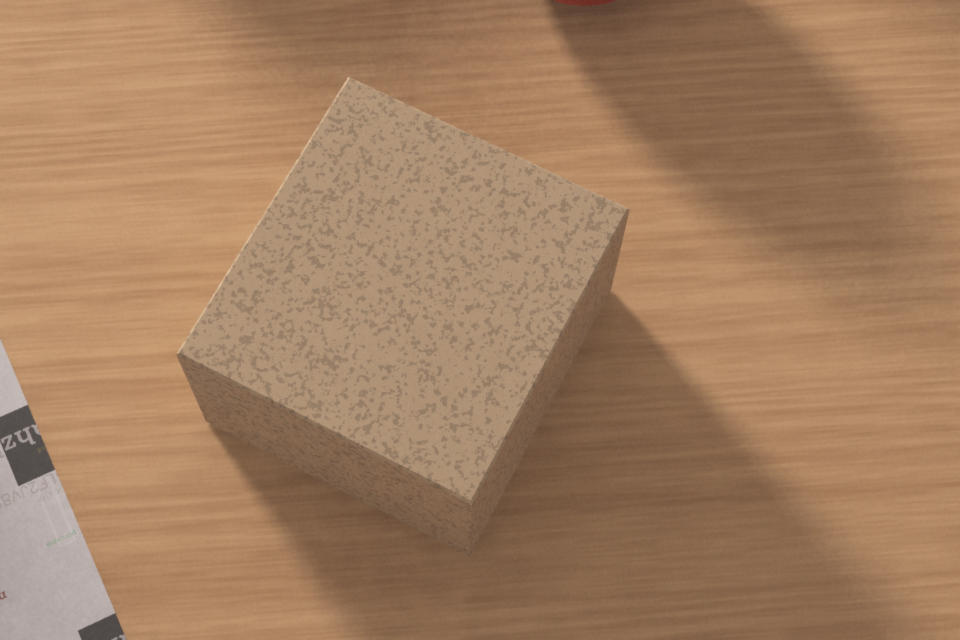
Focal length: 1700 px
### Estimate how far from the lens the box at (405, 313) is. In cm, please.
51.7

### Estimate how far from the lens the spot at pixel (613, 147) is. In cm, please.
61.4

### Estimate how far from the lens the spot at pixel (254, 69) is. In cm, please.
62.3

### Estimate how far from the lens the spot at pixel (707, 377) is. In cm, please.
58.3

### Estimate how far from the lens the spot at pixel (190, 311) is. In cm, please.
58.9

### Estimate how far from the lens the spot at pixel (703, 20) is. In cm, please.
63.4

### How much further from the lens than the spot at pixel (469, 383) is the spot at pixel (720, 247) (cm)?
9.1

